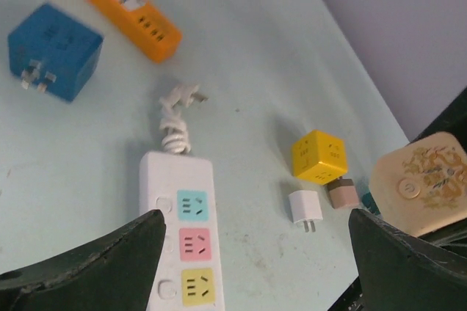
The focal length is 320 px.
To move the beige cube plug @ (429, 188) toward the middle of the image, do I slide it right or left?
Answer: left
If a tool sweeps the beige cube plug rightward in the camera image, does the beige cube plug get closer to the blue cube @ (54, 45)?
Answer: no
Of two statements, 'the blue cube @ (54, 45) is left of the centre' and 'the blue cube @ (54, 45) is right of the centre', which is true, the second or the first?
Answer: the first
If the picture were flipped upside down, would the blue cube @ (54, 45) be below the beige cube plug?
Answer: yes
